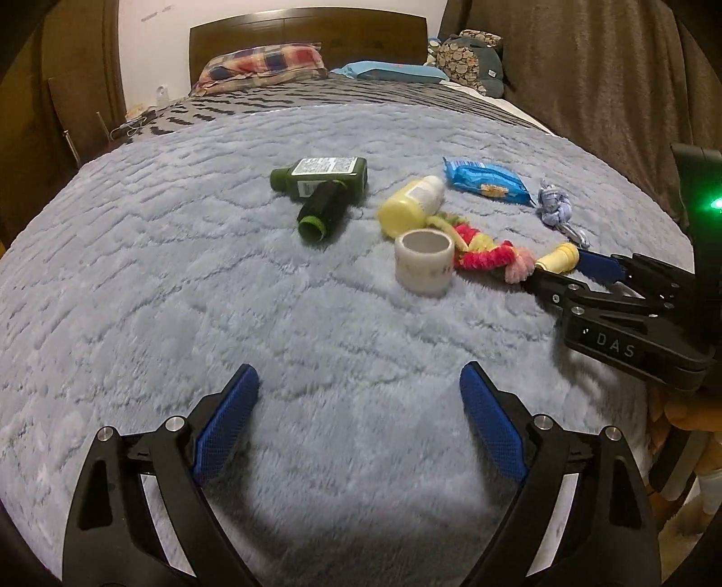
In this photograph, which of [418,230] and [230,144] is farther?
[230,144]

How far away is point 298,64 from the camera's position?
0.966 meters

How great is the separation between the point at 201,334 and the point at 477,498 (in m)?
0.149

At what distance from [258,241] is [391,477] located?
162 millimetres

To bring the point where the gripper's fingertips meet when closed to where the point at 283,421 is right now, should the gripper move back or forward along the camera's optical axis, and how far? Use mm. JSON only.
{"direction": "back", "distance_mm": 29}

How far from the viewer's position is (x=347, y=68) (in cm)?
114.0

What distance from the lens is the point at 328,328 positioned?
0.445 feet

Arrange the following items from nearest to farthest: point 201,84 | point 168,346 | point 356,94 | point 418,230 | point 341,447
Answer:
point 341,447, point 168,346, point 418,230, point 356,94, point 201,84

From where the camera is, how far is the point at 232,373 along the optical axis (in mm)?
114

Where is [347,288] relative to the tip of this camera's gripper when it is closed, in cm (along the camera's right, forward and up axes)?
(-0.8, 2.4, 3.6)

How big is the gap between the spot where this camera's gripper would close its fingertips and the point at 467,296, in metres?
0.073

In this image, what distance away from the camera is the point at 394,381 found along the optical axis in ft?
0.386

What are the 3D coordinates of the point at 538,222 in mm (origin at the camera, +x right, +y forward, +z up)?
(166, 217, 64)

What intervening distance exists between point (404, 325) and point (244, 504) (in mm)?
112

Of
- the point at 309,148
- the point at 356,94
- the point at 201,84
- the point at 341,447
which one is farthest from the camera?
the point at 201,84

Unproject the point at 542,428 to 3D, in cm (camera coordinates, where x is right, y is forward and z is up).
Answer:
(5.5, 6.4, -4.2)

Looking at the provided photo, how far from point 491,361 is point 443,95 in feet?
3.834

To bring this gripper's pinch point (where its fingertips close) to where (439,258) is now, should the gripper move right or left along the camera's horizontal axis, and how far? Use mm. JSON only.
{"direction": "right", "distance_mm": 41}

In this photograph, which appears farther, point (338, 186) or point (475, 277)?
point (338, 186)

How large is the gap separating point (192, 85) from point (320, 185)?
5.712 ft

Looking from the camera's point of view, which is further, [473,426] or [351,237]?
[351,237]

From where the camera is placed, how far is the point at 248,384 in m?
0.102

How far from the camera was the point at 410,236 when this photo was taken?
0.519 ft

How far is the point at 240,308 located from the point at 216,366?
36 millimetres

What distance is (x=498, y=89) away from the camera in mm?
1078

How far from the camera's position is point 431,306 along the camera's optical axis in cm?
14.8

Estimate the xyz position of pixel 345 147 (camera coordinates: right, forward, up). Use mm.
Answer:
(-20, 310, 176)
